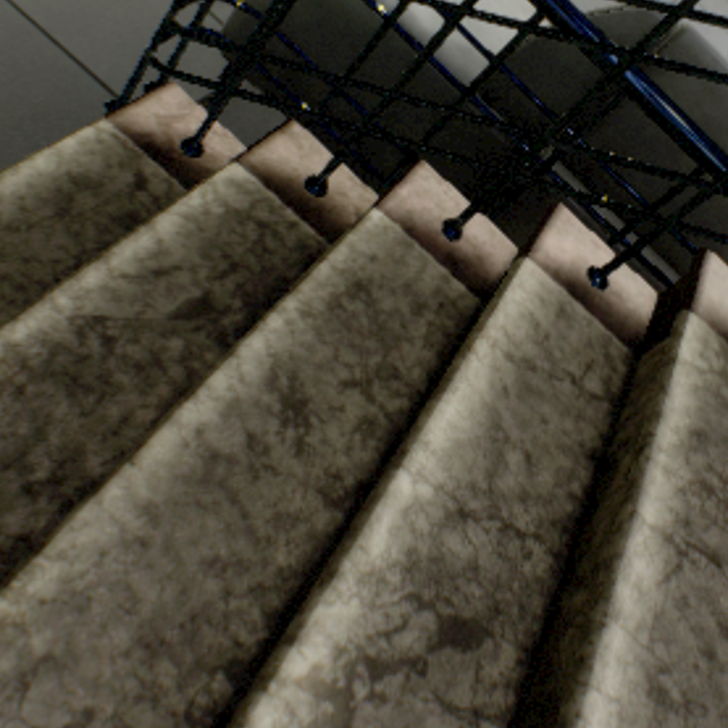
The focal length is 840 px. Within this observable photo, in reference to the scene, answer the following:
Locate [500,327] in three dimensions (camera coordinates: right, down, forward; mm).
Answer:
(251, -71, 1531)

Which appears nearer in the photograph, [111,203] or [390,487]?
[390,487]

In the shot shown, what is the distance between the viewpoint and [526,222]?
2183 millimetres

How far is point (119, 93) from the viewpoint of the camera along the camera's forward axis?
2.25m

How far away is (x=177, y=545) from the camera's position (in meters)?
1.29

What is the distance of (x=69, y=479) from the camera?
56.9 inches

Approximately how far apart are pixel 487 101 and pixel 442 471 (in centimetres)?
105

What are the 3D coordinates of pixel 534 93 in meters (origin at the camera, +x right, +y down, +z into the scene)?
(0.40, -0.65, 1.91)

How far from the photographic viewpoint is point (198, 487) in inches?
52.7

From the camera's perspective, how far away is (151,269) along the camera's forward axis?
1660 mm

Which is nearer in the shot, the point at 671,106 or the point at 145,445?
the point at 145,445

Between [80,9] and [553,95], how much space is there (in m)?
1.32

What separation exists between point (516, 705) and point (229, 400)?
1.98 feet

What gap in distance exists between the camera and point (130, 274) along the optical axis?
1.64 m

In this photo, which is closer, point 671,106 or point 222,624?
point 222,624

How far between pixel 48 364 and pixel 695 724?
1090mm

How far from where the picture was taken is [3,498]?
1394 millimetres

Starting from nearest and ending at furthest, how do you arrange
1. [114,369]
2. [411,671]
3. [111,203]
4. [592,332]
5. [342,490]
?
[411,671], [342,490], [114,369], [592,332], [111,203]

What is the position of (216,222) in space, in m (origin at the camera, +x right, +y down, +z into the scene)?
(-0.29, -0.30, 1.78)

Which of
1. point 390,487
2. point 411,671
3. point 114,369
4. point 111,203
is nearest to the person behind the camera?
point 411,671

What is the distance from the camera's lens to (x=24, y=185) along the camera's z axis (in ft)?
5.95

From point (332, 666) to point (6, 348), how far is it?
734 millimetres

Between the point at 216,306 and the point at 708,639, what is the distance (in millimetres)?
1024
